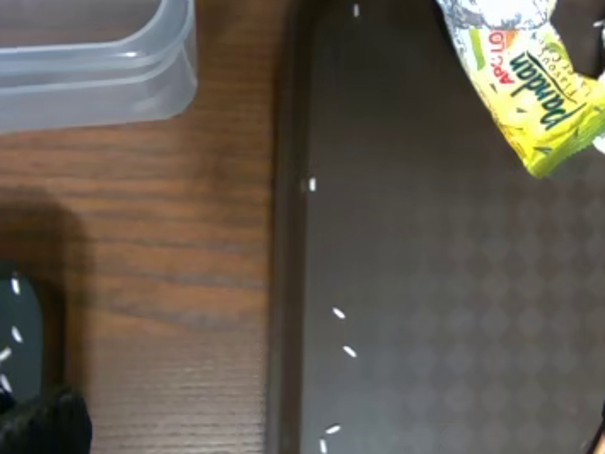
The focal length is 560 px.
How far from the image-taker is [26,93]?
0.19 m

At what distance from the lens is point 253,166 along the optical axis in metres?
0.26

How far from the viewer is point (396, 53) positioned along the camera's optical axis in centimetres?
26.6

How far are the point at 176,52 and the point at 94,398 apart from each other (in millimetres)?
158

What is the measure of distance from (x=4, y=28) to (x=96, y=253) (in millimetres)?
112

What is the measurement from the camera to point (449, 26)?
254 mm

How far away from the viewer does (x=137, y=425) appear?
252mm

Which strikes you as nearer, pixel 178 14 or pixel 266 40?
pixel 178 14

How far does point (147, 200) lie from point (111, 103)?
5.0 cm

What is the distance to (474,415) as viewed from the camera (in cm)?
25.4

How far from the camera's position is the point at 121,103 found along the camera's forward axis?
0.23 meters

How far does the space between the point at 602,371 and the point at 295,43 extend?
0.22 m

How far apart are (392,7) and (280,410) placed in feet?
0.65

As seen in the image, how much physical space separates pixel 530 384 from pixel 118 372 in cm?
19.0

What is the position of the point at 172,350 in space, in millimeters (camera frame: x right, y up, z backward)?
(-57, -55, -255)

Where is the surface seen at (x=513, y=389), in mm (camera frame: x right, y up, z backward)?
(100, -77, -256)

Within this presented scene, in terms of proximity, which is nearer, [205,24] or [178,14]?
[178,14]

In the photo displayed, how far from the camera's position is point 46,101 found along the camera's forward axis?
21.0 cm

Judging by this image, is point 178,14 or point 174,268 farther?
point 174,268

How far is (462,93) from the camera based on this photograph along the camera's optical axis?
266 mm

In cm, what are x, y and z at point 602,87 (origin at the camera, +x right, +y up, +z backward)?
(14.6, 6.8, -25.6)
